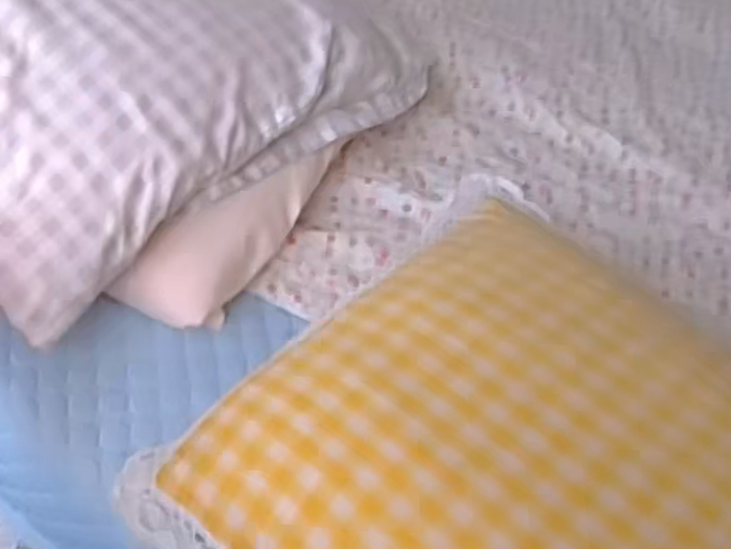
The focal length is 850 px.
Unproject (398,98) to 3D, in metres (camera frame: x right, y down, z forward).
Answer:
(0.025, -0.147, 0.714)

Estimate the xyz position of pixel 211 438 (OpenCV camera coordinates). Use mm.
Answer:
(-90, 92, 493)

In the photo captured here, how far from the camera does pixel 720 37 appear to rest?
0.987 m

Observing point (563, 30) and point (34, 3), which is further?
point (563, 30)

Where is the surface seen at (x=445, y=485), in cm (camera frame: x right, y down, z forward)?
(3.5, 10.4, 47.5)

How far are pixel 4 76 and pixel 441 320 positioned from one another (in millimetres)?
312

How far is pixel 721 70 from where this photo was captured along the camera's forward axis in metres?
0.946

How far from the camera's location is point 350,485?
1.532 ft

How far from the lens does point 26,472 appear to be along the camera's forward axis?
1.777 ft

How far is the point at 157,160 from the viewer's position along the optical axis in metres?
0.516

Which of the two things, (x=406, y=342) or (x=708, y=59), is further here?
(x=708, y=59)

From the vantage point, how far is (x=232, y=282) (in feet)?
1.882

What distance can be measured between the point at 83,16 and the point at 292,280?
238 mm

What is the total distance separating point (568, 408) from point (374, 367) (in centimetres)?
10.6

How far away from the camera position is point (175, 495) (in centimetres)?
48.1

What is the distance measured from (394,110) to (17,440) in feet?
1.265

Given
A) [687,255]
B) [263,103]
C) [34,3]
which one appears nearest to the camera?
[34,3]

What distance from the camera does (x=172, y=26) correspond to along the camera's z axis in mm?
550

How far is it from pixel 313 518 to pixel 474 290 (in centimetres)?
18.8

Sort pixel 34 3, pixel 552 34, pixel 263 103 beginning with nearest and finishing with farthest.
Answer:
pixel 34 3
pixel 263 103
pixel 552 34

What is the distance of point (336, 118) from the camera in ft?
2.122

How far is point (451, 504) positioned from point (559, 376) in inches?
4.37
